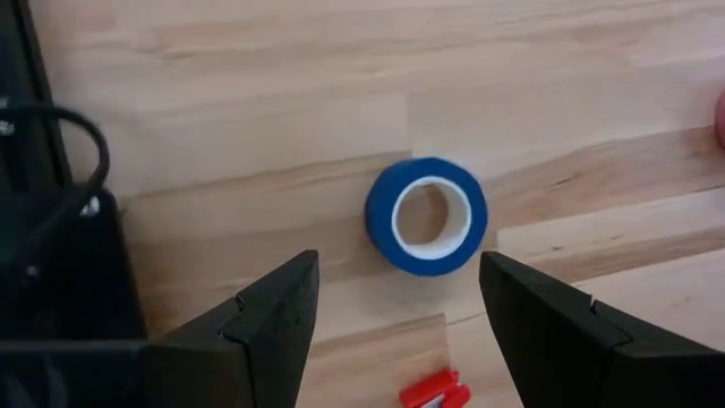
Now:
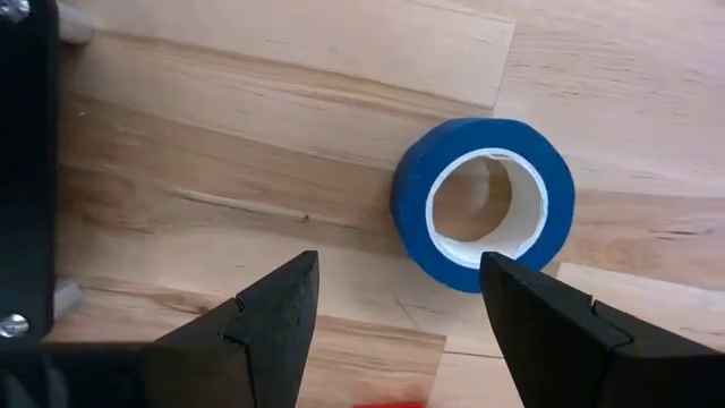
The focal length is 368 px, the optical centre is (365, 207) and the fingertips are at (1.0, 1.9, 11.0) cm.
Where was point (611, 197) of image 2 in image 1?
[510, 176]
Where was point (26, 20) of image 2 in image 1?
[99, 212]
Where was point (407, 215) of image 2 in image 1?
[382, 240]
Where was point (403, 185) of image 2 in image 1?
[373, 221]
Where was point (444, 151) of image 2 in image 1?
[391, 189]
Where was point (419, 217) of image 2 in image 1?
[391, 238]
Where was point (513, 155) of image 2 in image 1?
[436, 178]
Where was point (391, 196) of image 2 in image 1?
[367, 232]
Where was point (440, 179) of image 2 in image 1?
[395, 209]
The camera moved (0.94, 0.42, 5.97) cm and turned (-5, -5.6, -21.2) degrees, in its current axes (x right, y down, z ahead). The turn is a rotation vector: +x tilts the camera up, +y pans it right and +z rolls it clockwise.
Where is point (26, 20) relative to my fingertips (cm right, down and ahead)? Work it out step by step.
Same point in image 1: (99, 212)
Lens distortion: small
Without the rotation = (99, 212) rotated by (5, 5.6, 21.2) degrees = (167, 95)
Parallax in x = 167 - 26 = 141 px
Pixels from centre = 167 - 365 = -198 px
Depth = (focal length * move right - pixels from centre * move ahead) / parallax = (368 * 0.94 - (-198) * 5.97) / 141 = (345.92 - (-1182.06)) / 141 = 1527.98 / 141 = 10.8 cm
Right of the camera = (x - centre x) * depth / focal length = (26 - 365) * 10.8 / 368 = -9.9 cm
Down from the camera = (y - centre y) * depth / focal length = (20 - 207) * 10.8 / 368 = -5.5 cm
Offset = (right, down, depth) - fingertips = (-9.9, -5.5, 10.8) - (1.0, 1.9, 11.0) = (-10.9, -7.4, -0.2) cm
Between the fingers? no
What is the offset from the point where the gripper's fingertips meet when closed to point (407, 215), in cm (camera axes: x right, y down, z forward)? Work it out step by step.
Same point in image 1: (382, 240)
Lens distortion: small
Without the rotation = (382, 240) rotated by (5, 5.6, 21.2) degrees = (410, 219)
Parallax in y = 219 - 215 = 4 px, too small to triangulate
Depth: about 12.7 cm
Right of the camera = (x - centre x) * depth / focal length = (407 - 365) * 12.7 / 368 = 1.4 cm
Down from the camera = (y - centre y) * depth / focal length = (215 - 207) * 12.7 / 368 = 0.3 cm
Offset = (right, down, depth) - fingertips = (1.4, 0.3, 12.7) - (1.0, 1.9, 11.0) = (0.4, -1.6, 1.7) cm
Between the fingers? no
